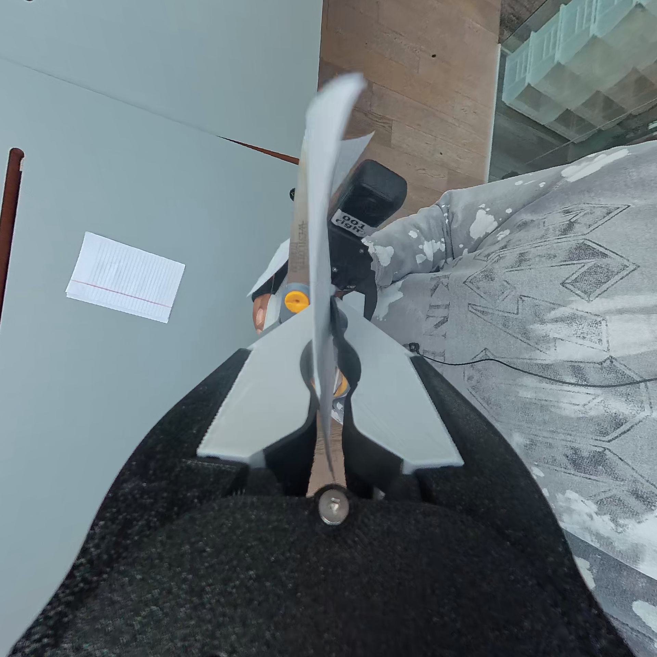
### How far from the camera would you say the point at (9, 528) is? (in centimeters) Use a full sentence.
The z-distance from the camera to the point at (9, 528) is 53.4 cm.

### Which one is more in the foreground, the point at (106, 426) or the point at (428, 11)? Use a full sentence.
Of the point at (106, 426) and the point at (428, 11), the shallower in depth is the point at (106, 426).

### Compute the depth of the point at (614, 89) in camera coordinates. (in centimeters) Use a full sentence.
The point at (614, 89) lies at roughly 177.3 cm from the camera.

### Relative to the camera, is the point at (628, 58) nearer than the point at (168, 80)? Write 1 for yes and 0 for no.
0

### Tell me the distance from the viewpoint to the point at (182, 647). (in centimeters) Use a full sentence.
The range from the camera to the point at (182, 647) is 3.7 cm.

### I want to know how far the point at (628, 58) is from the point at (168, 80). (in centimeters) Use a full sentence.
The Euclidean distance from the point at (628, 58) to the point at (168, 80) measures 250.1 cm.

